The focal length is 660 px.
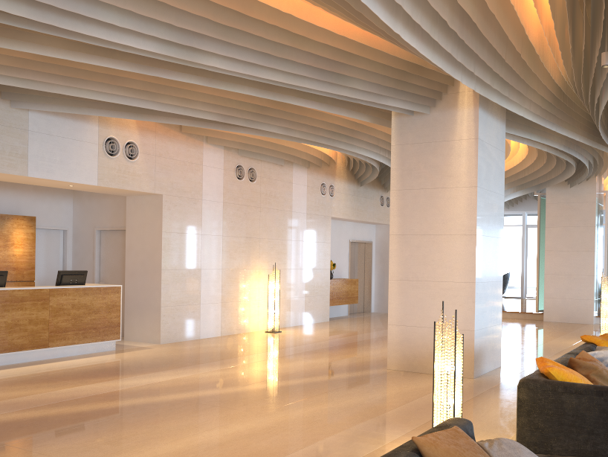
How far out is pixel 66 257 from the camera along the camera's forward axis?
13007mm

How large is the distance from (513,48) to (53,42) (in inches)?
196

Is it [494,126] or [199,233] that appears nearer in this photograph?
[494,126]

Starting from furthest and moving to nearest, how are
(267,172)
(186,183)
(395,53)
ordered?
(267,172)
(186,183)
(395,53)

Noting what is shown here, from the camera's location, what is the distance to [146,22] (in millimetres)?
6330

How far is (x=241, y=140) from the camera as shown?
12850 millimetres

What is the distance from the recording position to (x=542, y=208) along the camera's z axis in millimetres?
17825

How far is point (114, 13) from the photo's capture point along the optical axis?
610 cm

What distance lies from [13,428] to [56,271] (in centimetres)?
759

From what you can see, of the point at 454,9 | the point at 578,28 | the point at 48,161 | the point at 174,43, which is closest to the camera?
the point at 454,9

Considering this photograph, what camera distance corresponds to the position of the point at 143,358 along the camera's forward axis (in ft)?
32.3

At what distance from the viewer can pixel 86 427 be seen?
5.78 meters

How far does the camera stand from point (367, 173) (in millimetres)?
16338

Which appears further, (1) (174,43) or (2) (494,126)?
(2) (494,126)

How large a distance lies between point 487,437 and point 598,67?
4.99 metres

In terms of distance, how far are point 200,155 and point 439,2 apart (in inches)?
288

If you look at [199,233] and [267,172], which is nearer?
[199,233]

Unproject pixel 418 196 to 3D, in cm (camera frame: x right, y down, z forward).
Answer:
(157, -44, 897)

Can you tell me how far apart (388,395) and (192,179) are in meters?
6.41

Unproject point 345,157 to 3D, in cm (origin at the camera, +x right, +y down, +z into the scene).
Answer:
(99, -166, 1559)

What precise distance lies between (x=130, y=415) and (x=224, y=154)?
7.48 metres

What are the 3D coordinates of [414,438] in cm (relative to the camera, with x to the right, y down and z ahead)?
(53, 101, 311)

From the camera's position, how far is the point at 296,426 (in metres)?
5.86
